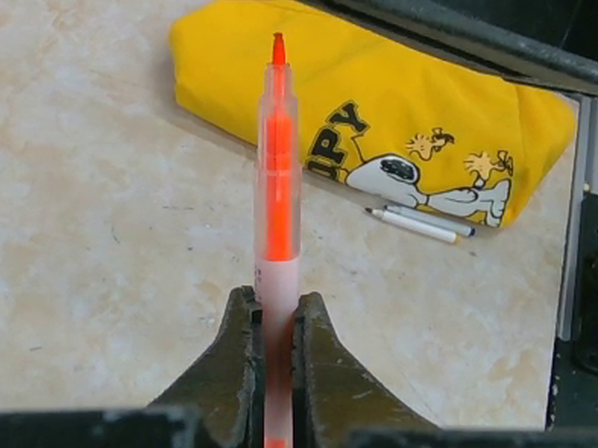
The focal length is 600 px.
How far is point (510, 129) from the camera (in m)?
0.511
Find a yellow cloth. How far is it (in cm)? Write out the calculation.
Location: (427, 132)
Opposite edges: (170, 40), (545, 172)
Span in the image = √((545 − 170)² + (172 − 40)²) = 398 px
Actual span ≈ 35.1 cm
Distance from the camera = focal length × actual span / span in the image = 600 × 35.1 / 398 = 52.9 cm
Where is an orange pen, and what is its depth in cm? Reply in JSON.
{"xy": [278, 163], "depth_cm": 11.7}
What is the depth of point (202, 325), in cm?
43.1
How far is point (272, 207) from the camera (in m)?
0.119
